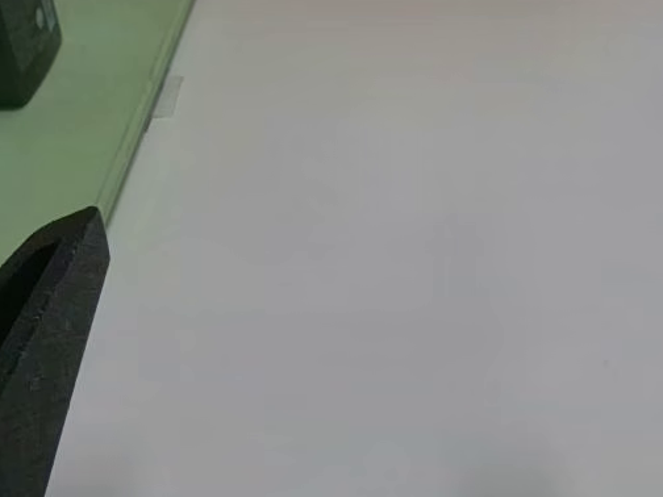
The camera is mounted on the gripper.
In this photo, of point x=461, y=29 and the table located at x=454, y=383, the more distant one is point x=461, y=29.
The estimated depth of point x=107, y=209 from the camera is twenty-nine centimetres.
Between point x=4, y=325 and point x=503, y=46, the one more in the foreground is point x=4, y=325.
The camera is separated from point x=611, y=430 by twenty-two centimetres.
From the viewpoint of this photo, point x=283, y=480 is twenty-two centimetres away.
distance from the table located at x=454, y=383 to point x=107, y=209 is roughly thirteen centimetres
